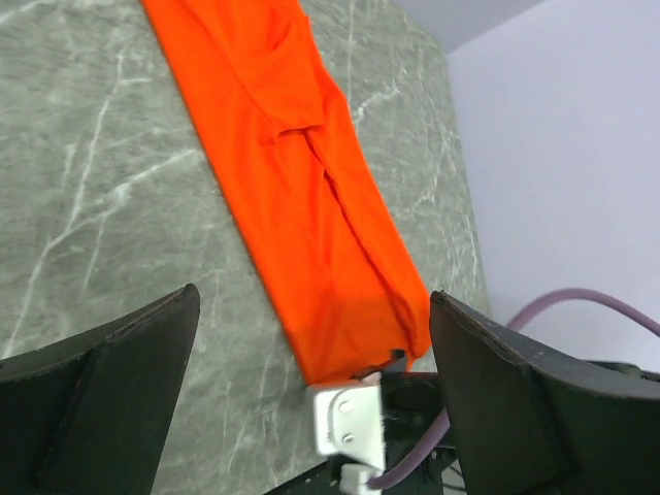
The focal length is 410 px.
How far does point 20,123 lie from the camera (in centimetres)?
26.9

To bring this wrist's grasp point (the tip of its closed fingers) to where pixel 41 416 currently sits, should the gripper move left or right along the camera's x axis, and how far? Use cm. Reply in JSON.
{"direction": "left", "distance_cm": 4.4}

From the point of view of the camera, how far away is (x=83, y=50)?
0.308 metres

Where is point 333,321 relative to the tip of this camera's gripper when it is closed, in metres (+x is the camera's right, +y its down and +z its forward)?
(0.012, 0.061, 0.297)

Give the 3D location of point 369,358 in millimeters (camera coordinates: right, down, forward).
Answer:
(50, 132, 491)

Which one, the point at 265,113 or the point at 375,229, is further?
the point at 375,229

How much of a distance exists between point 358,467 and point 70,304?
218 millimetres

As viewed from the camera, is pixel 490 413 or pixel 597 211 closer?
pixel 490 413

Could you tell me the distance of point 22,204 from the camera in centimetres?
26.1

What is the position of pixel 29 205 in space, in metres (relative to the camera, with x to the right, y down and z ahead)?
(-0.198, -0.029, 0.264)

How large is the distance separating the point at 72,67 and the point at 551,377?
1.191ft

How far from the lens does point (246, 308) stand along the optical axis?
377 millimetres

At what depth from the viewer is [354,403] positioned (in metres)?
0.253

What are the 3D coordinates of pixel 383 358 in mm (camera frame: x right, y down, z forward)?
(69, 137, 512)

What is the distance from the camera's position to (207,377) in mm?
335

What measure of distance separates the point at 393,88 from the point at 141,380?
26.49 inches

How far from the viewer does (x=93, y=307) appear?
281 millimetres

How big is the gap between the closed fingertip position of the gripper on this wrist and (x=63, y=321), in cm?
20.9

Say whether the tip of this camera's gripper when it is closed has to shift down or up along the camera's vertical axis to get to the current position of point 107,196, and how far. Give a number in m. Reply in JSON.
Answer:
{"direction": "up", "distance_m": 0.058}

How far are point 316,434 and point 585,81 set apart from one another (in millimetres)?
813

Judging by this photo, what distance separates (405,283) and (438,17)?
59.0 centimetres

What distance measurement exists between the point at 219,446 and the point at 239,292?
0.428 feet

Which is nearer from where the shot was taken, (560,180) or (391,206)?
(391,206)

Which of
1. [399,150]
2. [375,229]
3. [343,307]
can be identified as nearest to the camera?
[343,307]

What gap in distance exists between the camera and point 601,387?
0.213ft

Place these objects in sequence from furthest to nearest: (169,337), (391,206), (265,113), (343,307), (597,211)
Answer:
(597,211) → (391,206) → (343,307) → (265,113) → (169,337)

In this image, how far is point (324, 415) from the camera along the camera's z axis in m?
0.249
